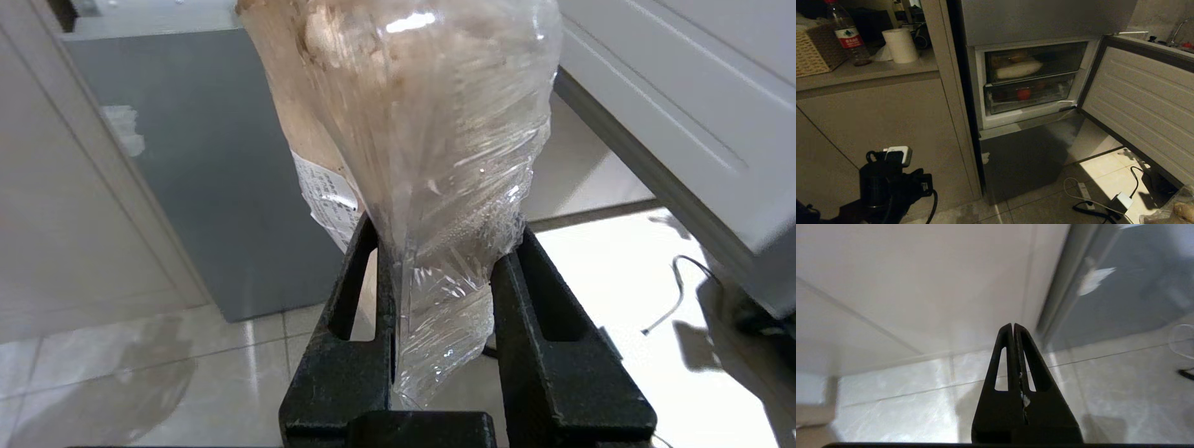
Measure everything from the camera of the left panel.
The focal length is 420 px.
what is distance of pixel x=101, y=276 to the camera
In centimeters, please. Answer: Around 95.3 cm
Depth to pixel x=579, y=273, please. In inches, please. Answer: Around 48.6 in
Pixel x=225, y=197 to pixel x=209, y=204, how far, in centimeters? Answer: Around 3.4 cm
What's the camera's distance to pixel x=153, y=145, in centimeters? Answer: Around 66.2 cm
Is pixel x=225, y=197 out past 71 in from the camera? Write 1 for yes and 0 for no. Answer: 0
